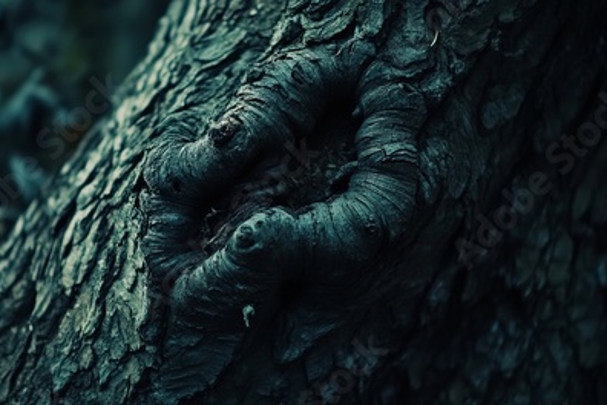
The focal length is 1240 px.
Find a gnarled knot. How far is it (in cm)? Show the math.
Pixel: (284, 227)
Endpoints: (170, 298), (406, 86)
Size in pixels = √((406 - 170)² + (298 - 86)²) = 317 px
Physical size ≈ 26.0 cm
Depth = focal length × physical size / size in pixels = 1240 × 26.0 / 317 = 101.7 cm
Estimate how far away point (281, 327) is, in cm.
104.7
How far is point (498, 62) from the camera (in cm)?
109.9
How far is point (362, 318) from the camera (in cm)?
106.8
